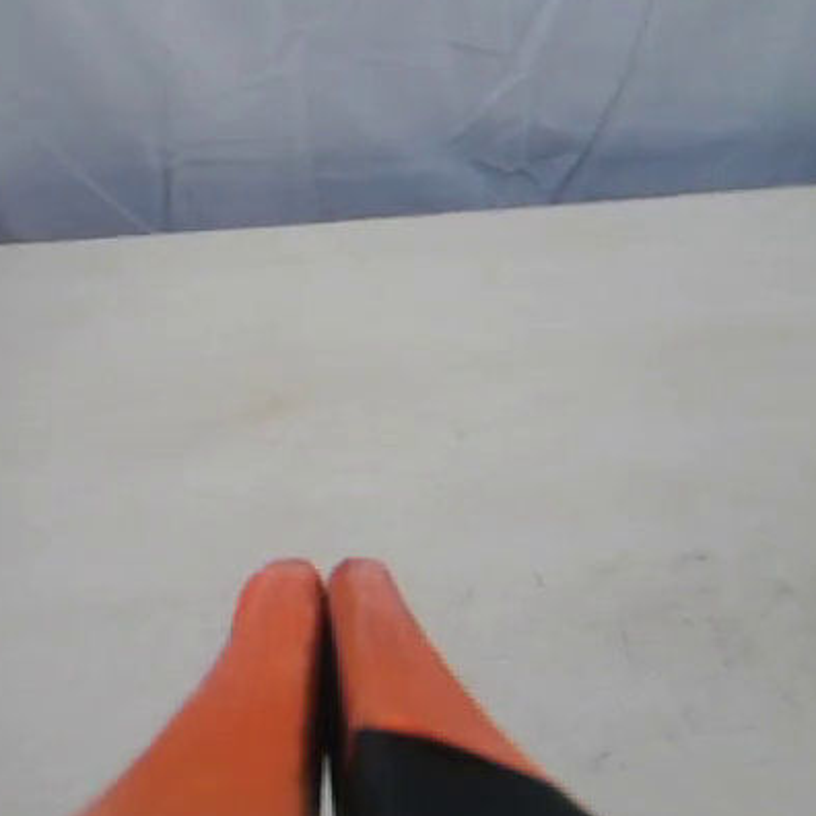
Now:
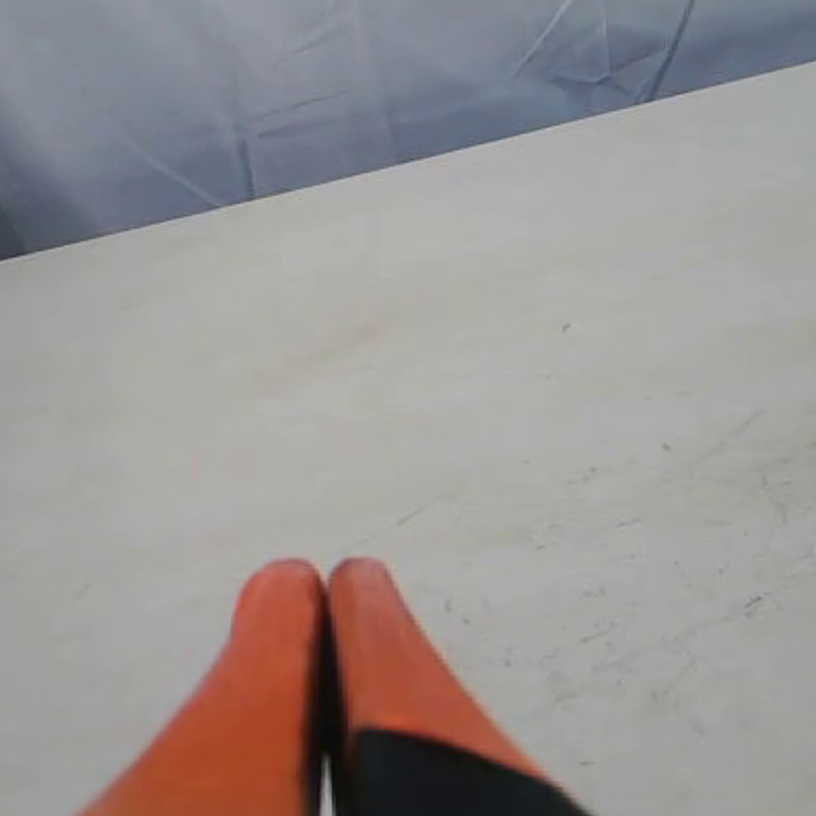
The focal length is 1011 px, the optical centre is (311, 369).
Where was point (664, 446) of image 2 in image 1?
[538, 581]
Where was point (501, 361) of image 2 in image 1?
[399, 464]
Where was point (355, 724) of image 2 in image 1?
on the gripper
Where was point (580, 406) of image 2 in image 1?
[466, 526]
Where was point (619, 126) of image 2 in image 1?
[531, 225]
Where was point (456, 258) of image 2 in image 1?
[366, 341]
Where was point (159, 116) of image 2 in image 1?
[87, 129]
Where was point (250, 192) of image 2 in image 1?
[169, 217]
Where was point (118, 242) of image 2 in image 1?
[28, 253]
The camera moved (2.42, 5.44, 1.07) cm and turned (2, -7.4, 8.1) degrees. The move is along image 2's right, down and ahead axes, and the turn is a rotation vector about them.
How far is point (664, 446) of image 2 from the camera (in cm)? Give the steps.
Match in image 1: (538, 581)
Lens distortion: small
With the camera's turn undone = (538, 581) rotated by (-2, 7.4, -8.1) degrees = (714, 582)
Shift in y = 582 - 446 = 136 px
Pixels from centre = 582 - 369 = 213 px
Depth = (focal length * move down - pixels from centre * move ahead) / shift = (1011 * 5.44 - 213 * 1.07) / 136 = (5499.84 - 227.91) / 136 = 5271.93 / 136 = 38.8 cm
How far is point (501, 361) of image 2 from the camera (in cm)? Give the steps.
Match in image 1: (399, 464)
Lens distortion: small
With the camera's turn undone = (399, 464) rotated by (-2, 7.4, -8.1) degrees = (548, 479)
Shift in y = 479 - 361 = 118 px
Pixels from centre = 479 - 369 = 110 px
Depth = (focal length * move down - pixels from centre * move ahead) / shift = (1011 * 5.44 - 110 * 1.07) / 118 = (5499.84 - 117.7) / 118 = 5382.14 / 118 = 45.6 cm
